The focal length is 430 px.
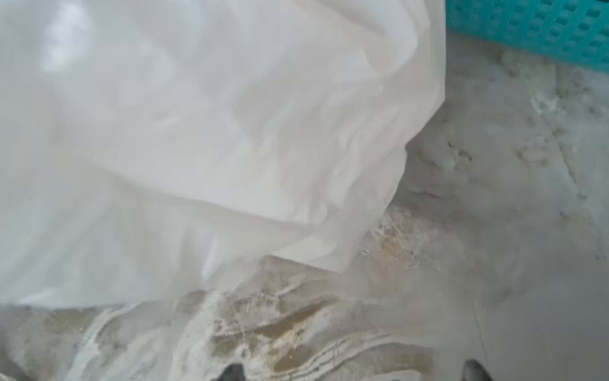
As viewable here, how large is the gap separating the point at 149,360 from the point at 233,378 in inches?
6.95

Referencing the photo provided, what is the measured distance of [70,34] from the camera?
0.275 ft

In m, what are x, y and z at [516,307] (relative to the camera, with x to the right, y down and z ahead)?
(0.106, 0.053, 0.211)

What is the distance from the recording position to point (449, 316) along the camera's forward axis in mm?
217

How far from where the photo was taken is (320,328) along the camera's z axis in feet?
0.753

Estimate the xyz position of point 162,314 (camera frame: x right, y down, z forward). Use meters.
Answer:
(-0.073, 0.060, 0.250)

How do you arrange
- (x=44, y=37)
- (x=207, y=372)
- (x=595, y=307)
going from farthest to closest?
(x=207, y=372) → (x=595, y=307) → (x=44, y=37)

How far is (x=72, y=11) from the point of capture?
0.082 metres

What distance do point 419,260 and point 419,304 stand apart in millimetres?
20

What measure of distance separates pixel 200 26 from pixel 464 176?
18.3 cm

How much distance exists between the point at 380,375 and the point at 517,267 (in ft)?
0.277

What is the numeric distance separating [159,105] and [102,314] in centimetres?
19.6

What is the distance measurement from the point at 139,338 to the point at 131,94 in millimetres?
188

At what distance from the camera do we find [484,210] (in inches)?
8.92

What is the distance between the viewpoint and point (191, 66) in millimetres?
92

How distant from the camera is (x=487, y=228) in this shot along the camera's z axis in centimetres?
22.4

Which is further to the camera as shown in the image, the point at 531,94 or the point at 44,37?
the point at 531,94

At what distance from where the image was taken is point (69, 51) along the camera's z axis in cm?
8.5

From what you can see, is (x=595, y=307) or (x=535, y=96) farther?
(x=535, y=96)

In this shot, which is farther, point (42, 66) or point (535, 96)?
point (535, 96)

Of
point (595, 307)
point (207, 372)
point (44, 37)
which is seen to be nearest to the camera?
point (44, 37)

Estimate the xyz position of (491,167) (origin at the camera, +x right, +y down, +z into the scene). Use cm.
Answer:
(10.5, -1.2, 23.2)

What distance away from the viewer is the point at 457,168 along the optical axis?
0.236 m
